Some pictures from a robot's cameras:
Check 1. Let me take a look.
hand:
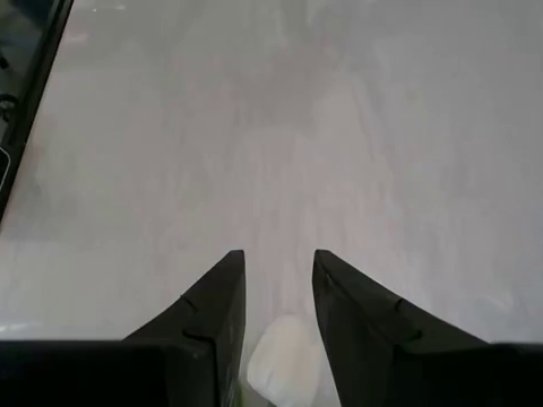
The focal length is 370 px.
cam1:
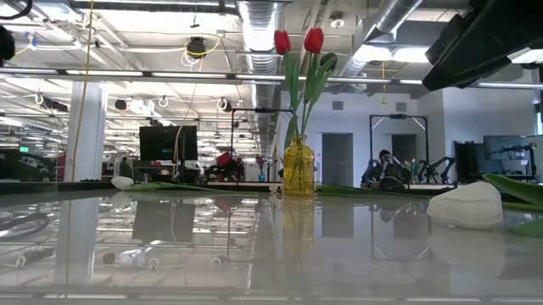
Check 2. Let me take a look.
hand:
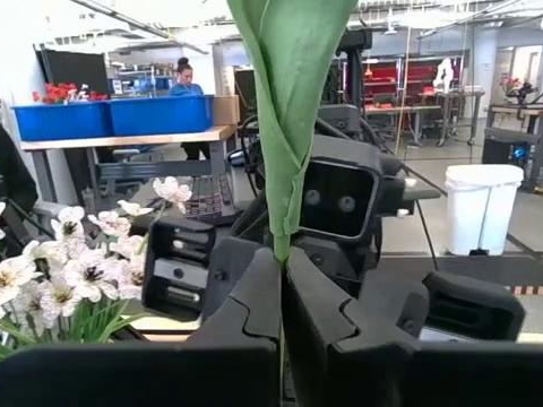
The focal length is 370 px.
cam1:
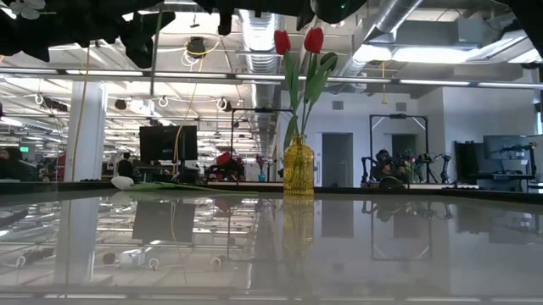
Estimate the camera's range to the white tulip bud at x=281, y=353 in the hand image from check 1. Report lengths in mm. 179
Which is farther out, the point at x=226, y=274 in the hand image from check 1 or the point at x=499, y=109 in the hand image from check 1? point at x=499, y=109 in the hand image from check 1
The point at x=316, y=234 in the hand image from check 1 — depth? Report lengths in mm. 230
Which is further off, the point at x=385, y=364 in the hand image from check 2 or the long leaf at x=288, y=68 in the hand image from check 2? long leaf at x=288, y=68 in the hand image from check 2
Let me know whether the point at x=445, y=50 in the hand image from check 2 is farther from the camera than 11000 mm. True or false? False.
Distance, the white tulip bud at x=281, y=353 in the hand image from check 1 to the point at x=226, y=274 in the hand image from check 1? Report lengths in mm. 111
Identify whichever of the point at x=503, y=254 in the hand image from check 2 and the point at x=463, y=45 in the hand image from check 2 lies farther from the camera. point at x=463, y=45 in the hand image from check 2
